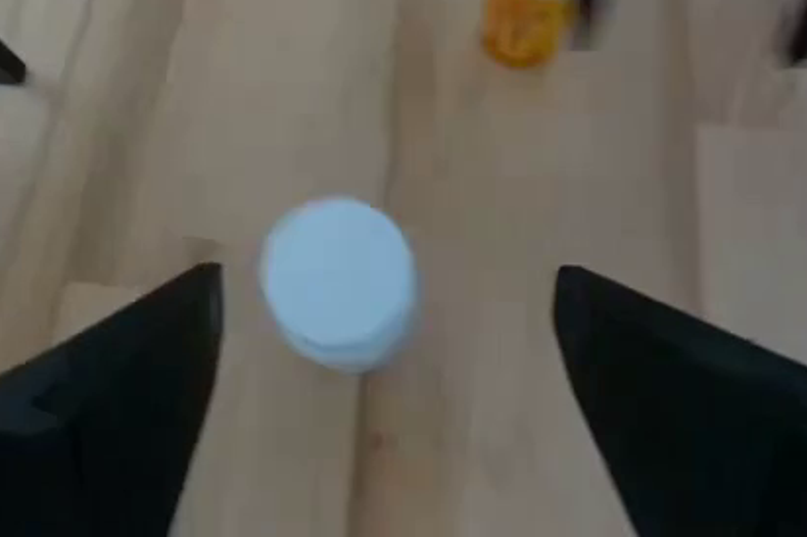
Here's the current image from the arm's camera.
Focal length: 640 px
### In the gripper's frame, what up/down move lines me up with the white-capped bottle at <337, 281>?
down 3.2 centimetres

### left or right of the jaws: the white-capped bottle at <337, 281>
left

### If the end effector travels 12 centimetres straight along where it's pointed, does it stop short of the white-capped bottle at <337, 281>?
no

